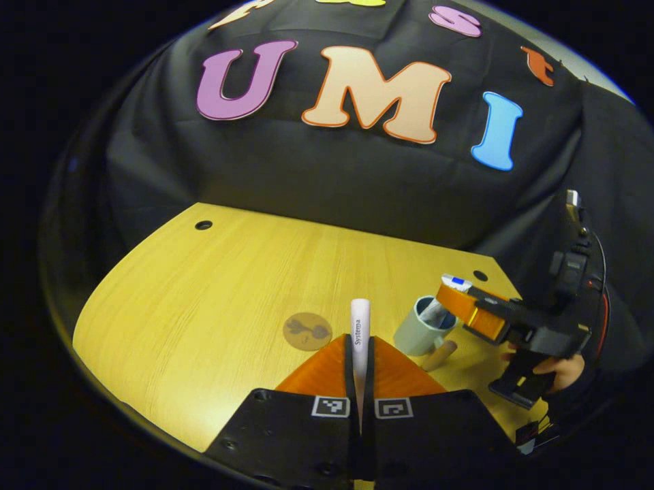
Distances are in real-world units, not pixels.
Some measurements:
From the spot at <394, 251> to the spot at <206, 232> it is 56cm.
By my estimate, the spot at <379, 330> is 38cm from the camera.
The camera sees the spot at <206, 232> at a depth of 56cm.
